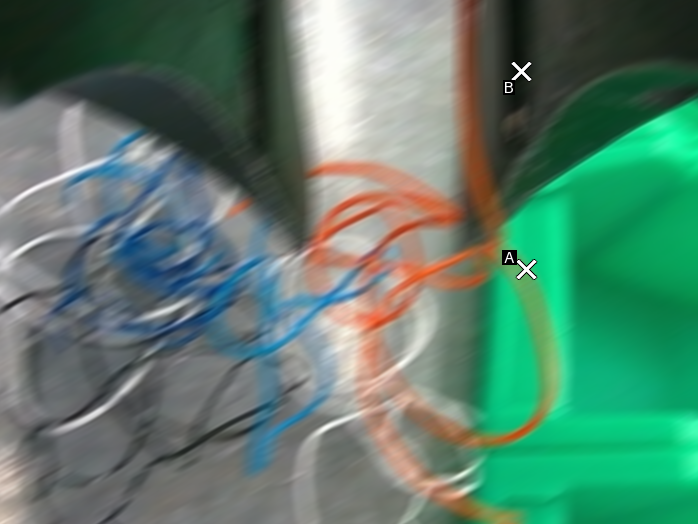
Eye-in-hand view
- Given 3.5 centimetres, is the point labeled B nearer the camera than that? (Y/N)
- N
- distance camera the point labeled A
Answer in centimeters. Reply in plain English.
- The distance from the camera to the point labeled A comes out to 25.6 centimetres.
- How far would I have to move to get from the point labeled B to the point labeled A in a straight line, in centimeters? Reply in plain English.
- The distance from the point labeled B to the point labeled A is 18.0 centimetres.
